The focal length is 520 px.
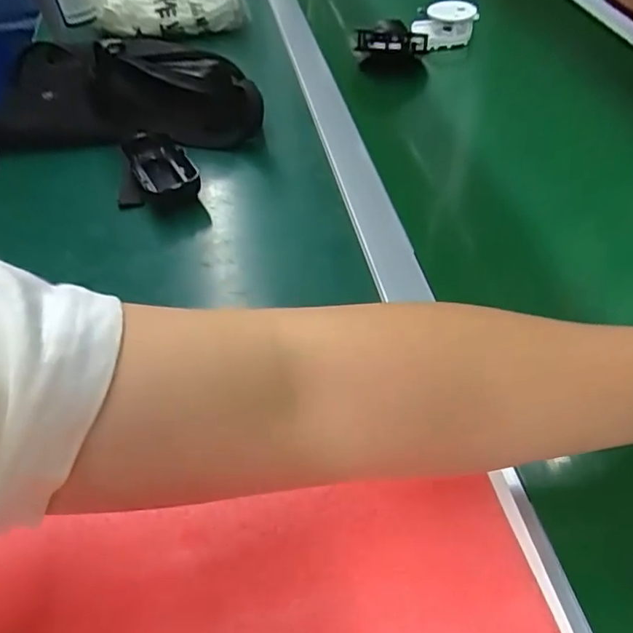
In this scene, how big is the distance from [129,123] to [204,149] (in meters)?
0.09

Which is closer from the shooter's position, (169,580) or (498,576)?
(498,576)

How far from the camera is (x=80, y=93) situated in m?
0.66

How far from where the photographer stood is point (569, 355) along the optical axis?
0.23 meters

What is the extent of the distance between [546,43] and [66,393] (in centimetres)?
80.8

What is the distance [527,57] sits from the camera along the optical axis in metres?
0.78

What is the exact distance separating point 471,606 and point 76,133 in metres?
0.66

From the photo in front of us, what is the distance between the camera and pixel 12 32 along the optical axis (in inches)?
65.17

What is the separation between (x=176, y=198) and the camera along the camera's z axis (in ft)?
1.82

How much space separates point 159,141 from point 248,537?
0.45 metres

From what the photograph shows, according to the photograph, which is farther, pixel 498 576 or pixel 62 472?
pixel 498 576

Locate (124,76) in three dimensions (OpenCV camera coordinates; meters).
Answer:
(-0.204, -0.247, 0.643)

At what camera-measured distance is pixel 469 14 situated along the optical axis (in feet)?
2.54

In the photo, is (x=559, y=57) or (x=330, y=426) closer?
(x=330, y=426)

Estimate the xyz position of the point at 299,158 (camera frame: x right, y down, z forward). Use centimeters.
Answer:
(-1.5, -16.0, 60.5)

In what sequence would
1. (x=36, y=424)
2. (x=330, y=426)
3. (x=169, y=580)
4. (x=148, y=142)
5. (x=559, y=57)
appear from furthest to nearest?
(x=559, y=57)
(x=148, y=142)
(x=169, y=580)
(x=330, y=426)
(x=36, y=424)

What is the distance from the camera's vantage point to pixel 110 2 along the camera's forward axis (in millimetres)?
843

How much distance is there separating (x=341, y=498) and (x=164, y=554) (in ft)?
0.34

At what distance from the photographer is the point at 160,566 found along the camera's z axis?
0.27 m

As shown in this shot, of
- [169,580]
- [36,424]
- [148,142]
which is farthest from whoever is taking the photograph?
[148,142]

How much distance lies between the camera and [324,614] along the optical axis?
0.24 metres

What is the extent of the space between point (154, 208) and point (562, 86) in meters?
0.59

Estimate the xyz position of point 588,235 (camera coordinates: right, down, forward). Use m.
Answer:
(0.489, -0.136, 0.945)
